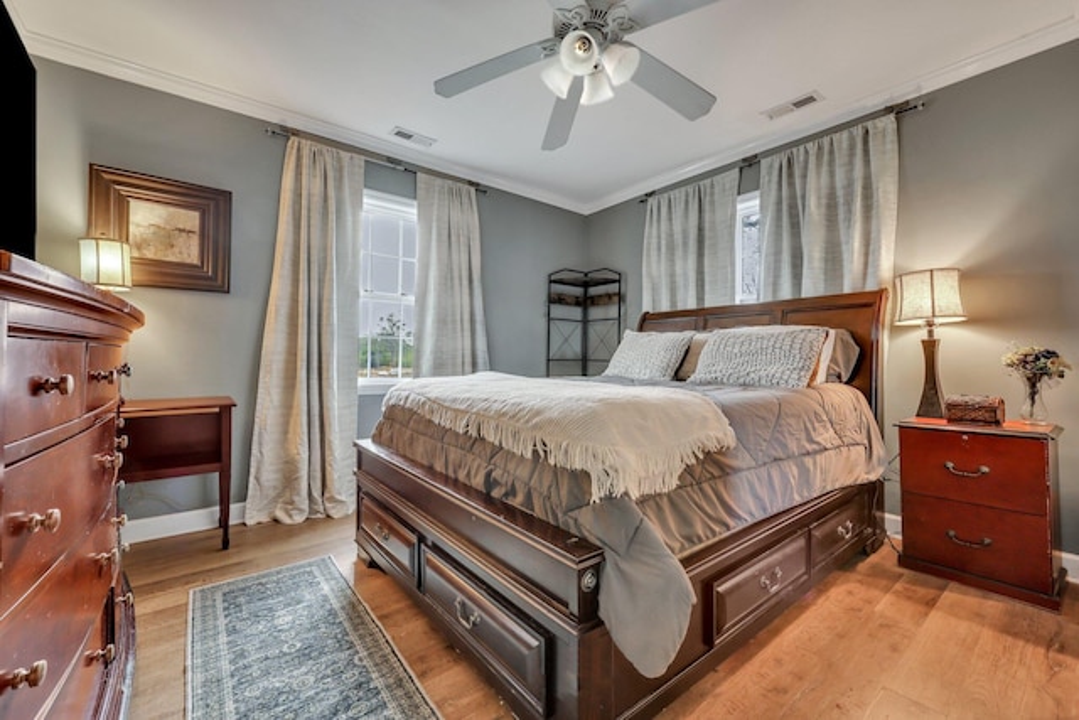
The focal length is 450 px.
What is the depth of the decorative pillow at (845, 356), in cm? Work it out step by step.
Edge pixels: (848, 331), (837, 383)
Physical size ≈ 30.2 cm
Size in the image = √((848 - 837)² + (383 - 331)²) = 53 px
Distance from the camera = focal length · physical size / size in the image = 450 · 30.2 / 53 = 256.4 cm
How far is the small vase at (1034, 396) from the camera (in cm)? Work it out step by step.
Edge pixels: (1033, 375), (1034, 423)
Physical size ≈ 22.8 cm
Size in the image = √((1034 - 1033)² + (423 - 375)²) = 48 px
Distance from the camera = focal length · physical size / size in the image = 450 · 22.8 / 48 = 213.8 cm
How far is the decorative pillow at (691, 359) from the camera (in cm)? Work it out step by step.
Edge pixels: (704, 331), (681, 381)
Physical size ≈ 36.2 cm
Size in the image = √((704 - 681)² + (381 - 331)²) = 55 px
Distance from the camera = focal length · physical size / size in the image = 450 · 36.2 / 55 = 296.2 cm
